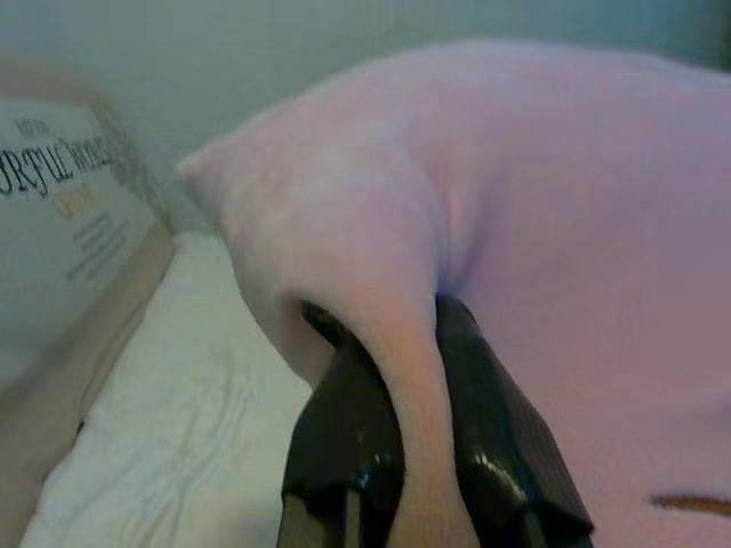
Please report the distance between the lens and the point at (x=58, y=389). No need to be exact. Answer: 56 cm
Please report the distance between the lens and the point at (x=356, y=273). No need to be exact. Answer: 7 cm
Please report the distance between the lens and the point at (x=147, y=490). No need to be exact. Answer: 45 cm
